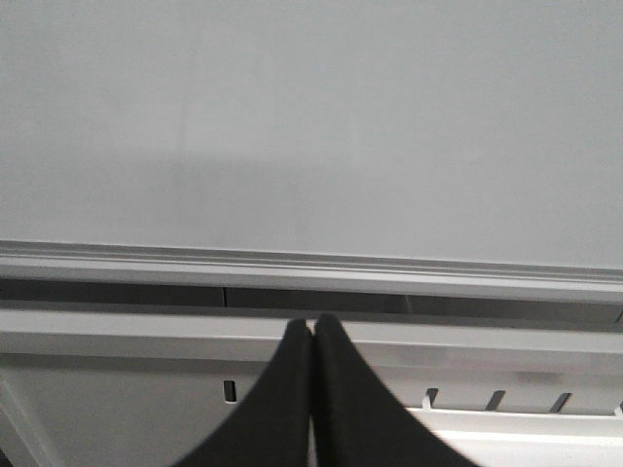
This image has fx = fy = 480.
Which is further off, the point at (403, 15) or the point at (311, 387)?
The point at (403, 15).

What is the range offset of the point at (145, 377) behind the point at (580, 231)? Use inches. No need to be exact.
2 inches.

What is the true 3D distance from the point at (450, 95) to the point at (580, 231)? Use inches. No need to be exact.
4 inches.

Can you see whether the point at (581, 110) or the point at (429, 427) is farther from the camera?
The point at (429, 427).

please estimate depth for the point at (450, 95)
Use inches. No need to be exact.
8 inches.

